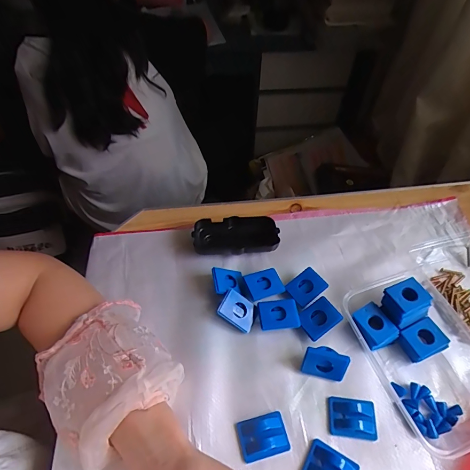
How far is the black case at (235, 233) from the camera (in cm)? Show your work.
Edges: (191, 235), (279, 231)
Actual size ~ 11.8 cm
Size in the image = sqrt((279 - 191)**2 + (235 - 231)**2) = 88 px
Focal length ~ 330 px
Depth = focal length * actual size / size in the image = 330 * 11.8 / 88 = 44.3 cm
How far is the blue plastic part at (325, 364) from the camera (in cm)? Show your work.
Edges: (304, 356), (347, 369)
Actual size ~ 4.7 cm
Size in the image = sqrt((347 - 304)**2 + (369 - 356)**2) = 45 px
Depth = focal length * actual size / size in the image = 330 * 4.7 / 45 = 34.5 cm
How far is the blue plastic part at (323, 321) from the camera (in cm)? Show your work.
Edges: (303, 330), (334, 306)
Actual size ~ 4.4 cm
Size in the image = sqrt((334 - 303)**2 + (330 - 306)**2) = 39 px
Depth = focal length * actual size / size in the image = 330 * 4.4 / 39 = 37.2 cm
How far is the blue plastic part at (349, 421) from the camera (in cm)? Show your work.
Edges: (328, 418), (375, 418)
Actual size ~ 4.7 cm
Size in the image = 375 - 328 = 47 px
Depth = focal length * actual size / size in the image = 330 * 4.7 / 47 = 33.0 cm
